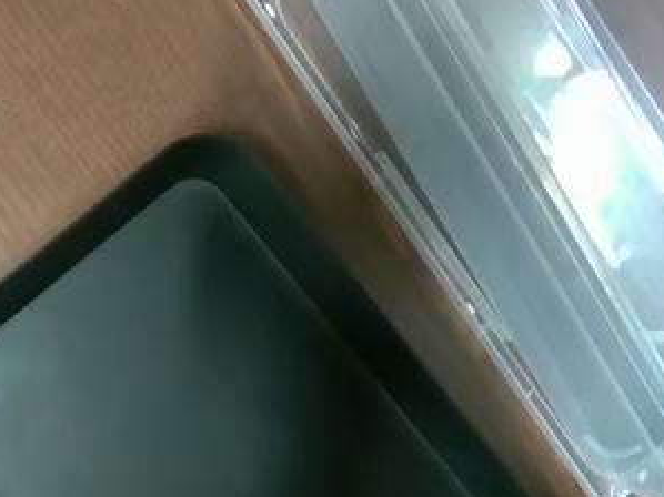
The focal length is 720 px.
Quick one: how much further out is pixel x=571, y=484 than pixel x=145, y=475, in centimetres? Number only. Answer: 6.7
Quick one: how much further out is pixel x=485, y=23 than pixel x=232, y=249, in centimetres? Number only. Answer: 5.6
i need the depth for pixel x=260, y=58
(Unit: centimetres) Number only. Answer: 32.2
